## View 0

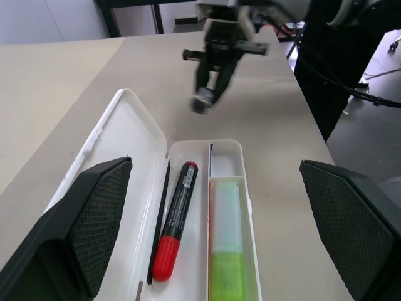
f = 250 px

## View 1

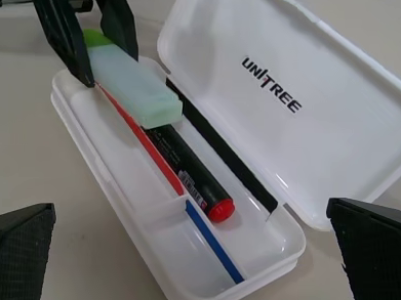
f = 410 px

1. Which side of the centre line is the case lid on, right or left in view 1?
Right
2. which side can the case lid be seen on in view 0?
Left
